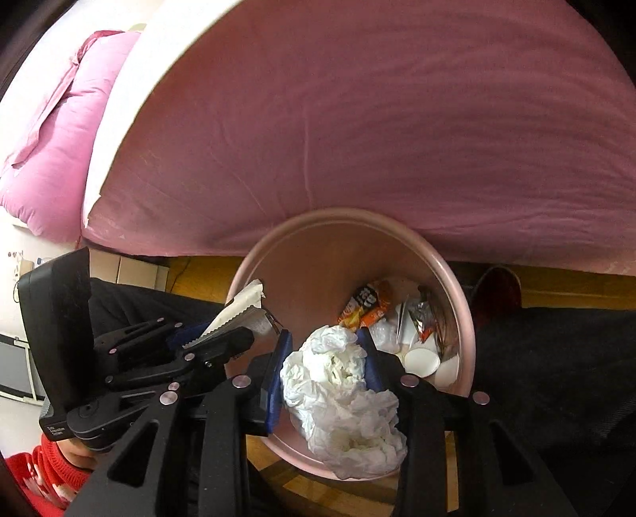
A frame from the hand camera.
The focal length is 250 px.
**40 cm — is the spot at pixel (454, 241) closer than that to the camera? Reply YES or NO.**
YES

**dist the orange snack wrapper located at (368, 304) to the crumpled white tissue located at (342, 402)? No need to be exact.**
They're about 24 cm apart.

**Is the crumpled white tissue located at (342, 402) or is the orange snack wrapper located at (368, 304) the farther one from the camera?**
I think the orange snack wrapper.

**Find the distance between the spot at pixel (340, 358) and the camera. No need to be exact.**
Its depth is about 8 cm.

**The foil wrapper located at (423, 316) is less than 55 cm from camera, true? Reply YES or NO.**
YES

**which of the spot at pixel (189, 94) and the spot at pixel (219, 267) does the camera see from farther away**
The spot at pixel (219, 267), I'd say.

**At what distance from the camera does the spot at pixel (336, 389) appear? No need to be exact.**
Approximately 7 cm.

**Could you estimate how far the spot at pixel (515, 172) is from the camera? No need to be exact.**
About 7 cm.

